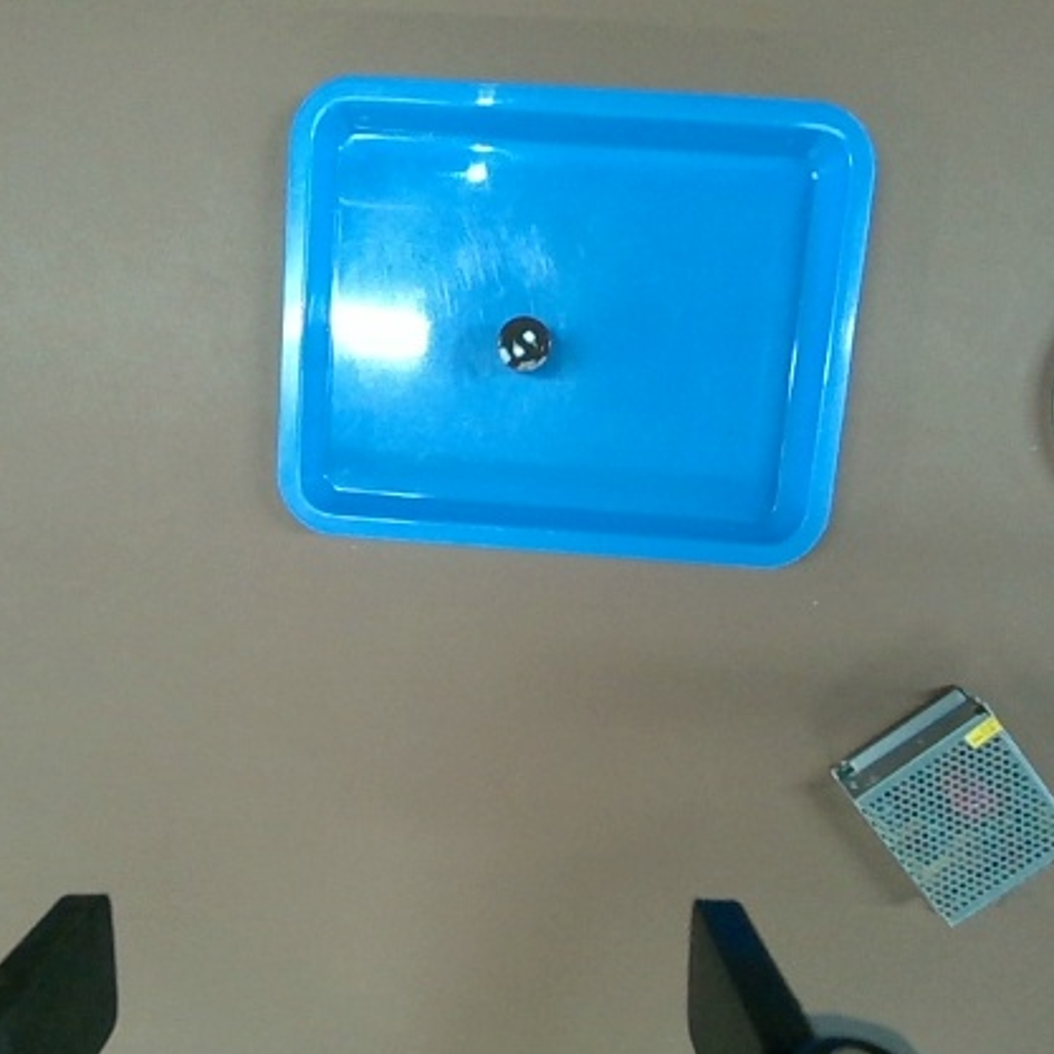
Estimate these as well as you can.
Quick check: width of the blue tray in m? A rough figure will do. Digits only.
0.33
